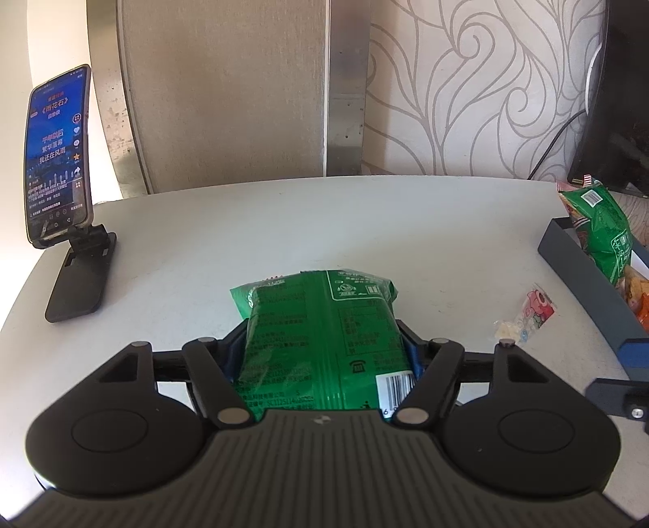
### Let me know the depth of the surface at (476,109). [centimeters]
44.4

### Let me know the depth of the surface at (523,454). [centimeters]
4.0

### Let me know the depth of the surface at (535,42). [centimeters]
34.6

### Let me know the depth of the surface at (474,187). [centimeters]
37.1

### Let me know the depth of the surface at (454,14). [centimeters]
33.1

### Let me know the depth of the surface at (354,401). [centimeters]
8.9

